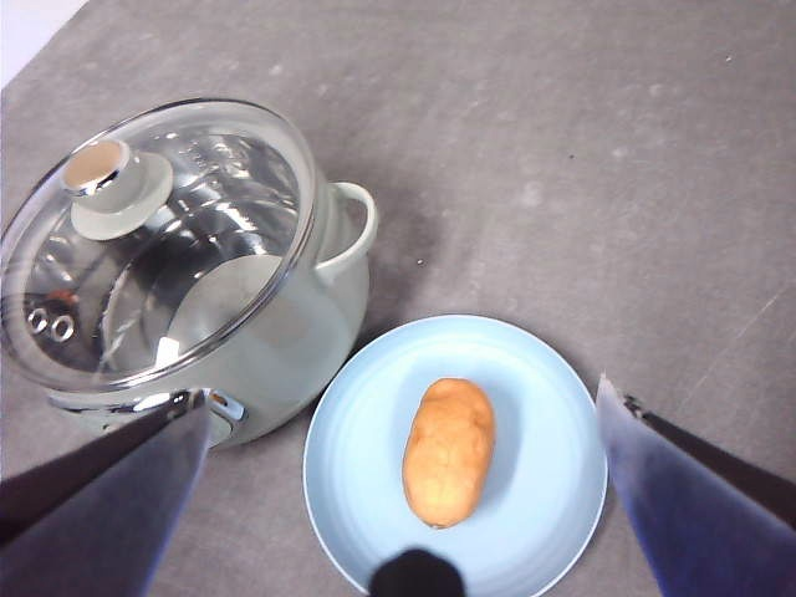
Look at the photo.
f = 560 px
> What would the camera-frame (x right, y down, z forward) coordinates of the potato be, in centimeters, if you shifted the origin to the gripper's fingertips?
(2.7, 6.0, 20.5)
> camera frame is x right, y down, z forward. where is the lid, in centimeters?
(-22.8, -4.0, 46.0)
